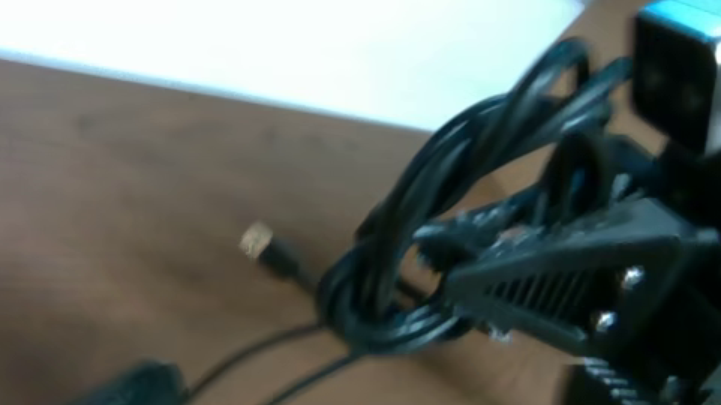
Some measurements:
(1) From where the camera stands, is the spot at 700,101 or the spot at 312,29 closer?
Solution: spot at 700,101
(2) From where the camera stands, is the spot at 385,71 or the spot at 138,375 closer?
Solution: spot at 138,375
(3) From where the camera stands, is the spot at 439,245 or the spot at 77,366 closer?
Solution: spot at 439,245
(4) Depth of the spot at 15,74 from the viewer in cm? No need to be exact. Digits only.
Solution: 55
(5) Find the real distance, not the image one, between the spot at 439,245 and the spot at 312,29. In cm, please. No need to be exact. Digits only.
Solution: 62
(6) What distance separates the spot at 77,366 from the spot at 15,74 in cm? No need to be exact. Digits only.
Solution: 35
(7) How far is the spot at 138,375 to the spot at 700,101 in cm? No need to be exact. Digits only.
Solution: 16
